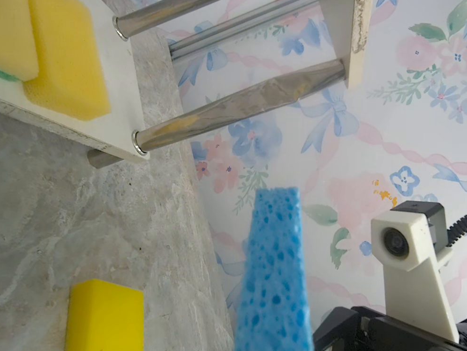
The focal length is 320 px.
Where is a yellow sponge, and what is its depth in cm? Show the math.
Position in the image: (104, 336)
Edge pixels: (67, 322), (144, 324)
Span in pixels = sqrt((144 - 67)^2 + (324 - 322)^2) = 77 px
Physical span: about 8.2 cm
Distance = focal length * physical span / span in pixels = 320 * 8.2 / 77 = 34.1 cm
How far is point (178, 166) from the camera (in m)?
0.66
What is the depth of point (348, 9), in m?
0.26
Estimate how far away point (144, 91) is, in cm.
60.6
